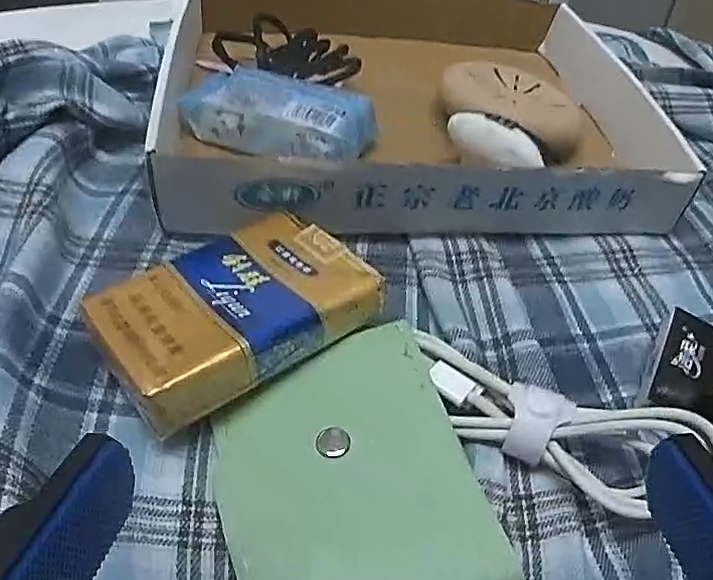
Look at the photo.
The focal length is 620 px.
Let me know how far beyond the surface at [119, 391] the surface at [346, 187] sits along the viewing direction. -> 3.7 centimeters, approximately.
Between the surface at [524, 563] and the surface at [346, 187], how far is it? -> It's about 14.4 centimeters.
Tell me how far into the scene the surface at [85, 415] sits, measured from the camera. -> That's 18.2 centimeters.
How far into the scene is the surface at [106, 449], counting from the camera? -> Around 10.0 centimeters.
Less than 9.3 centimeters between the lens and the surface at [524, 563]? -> no
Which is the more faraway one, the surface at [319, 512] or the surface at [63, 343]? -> The surface at [63, 343] sits farther back.
